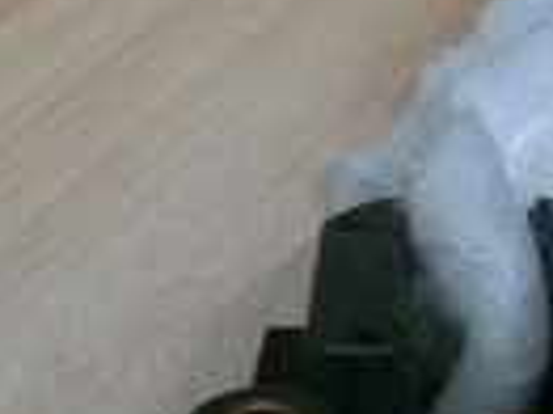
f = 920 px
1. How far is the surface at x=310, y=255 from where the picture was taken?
11.7cm
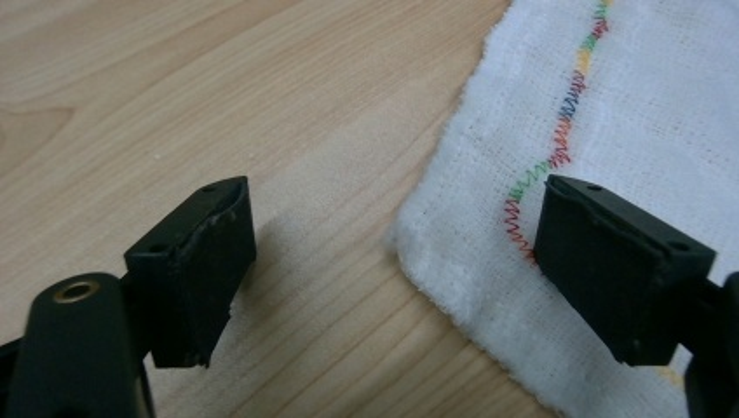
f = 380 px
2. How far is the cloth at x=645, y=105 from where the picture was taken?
12.4cm
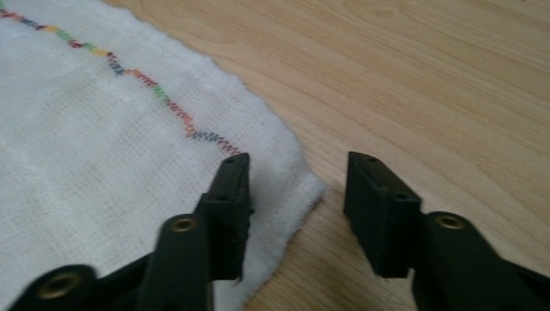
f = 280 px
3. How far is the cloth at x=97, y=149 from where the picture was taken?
12.6cm
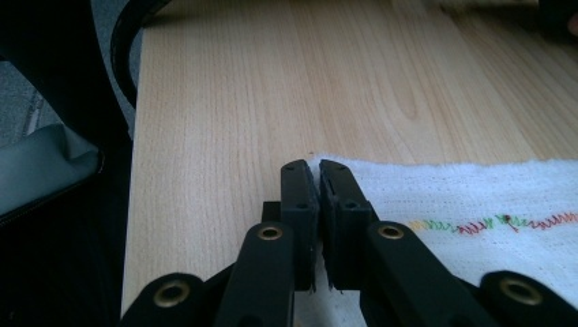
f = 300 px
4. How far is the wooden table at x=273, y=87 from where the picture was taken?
14.4cm
